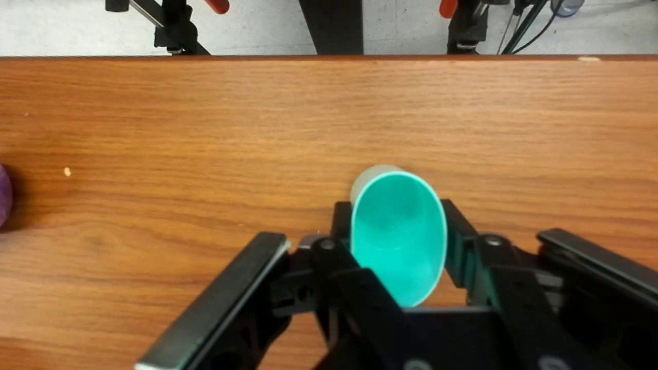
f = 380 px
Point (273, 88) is 0.0 inches above the table.
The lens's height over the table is 8.9 inches.
